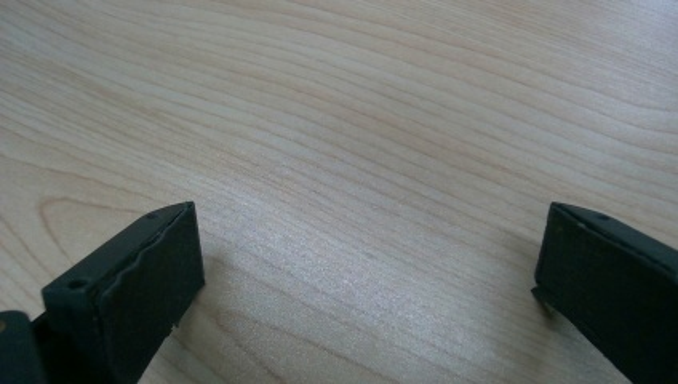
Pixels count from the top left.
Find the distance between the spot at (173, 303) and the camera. Close to 7.3 centimetres.
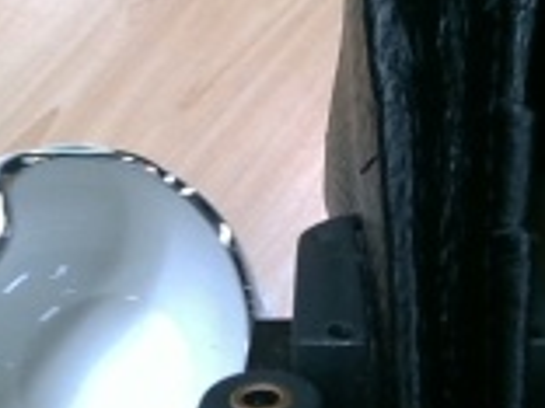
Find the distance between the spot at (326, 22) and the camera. Close to 41.7 centimetres.
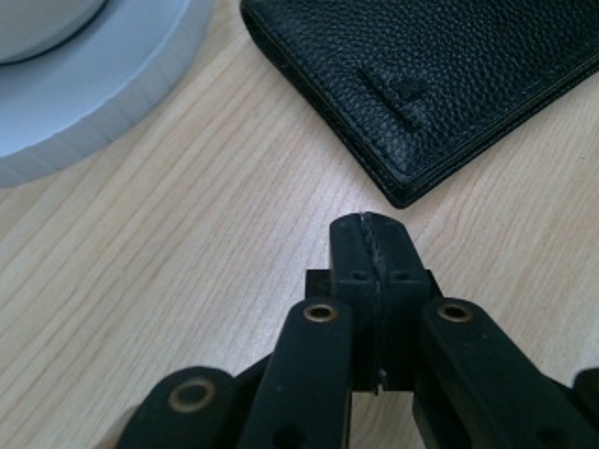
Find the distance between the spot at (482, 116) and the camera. Close to 11.9 centimetres.
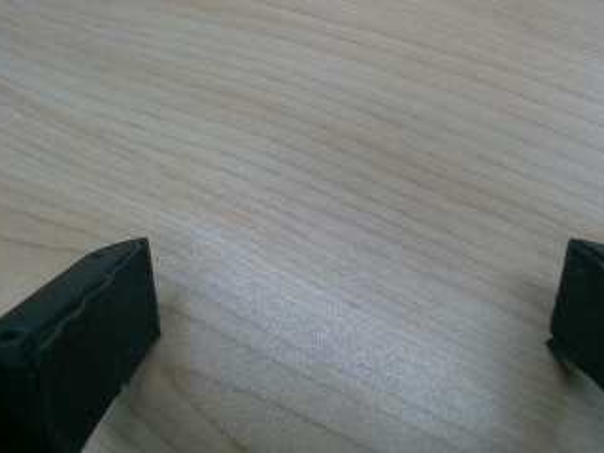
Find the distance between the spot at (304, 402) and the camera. Close to 8.8 centimetres.
